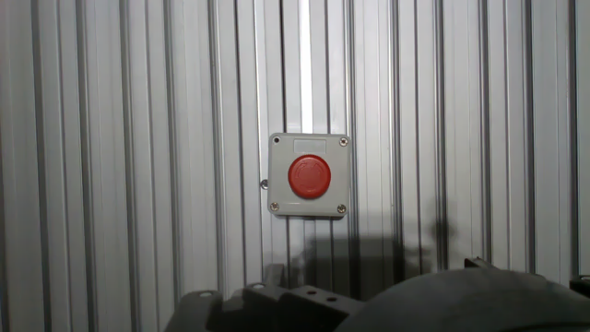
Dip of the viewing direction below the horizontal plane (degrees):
89
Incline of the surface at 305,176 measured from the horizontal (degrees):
5
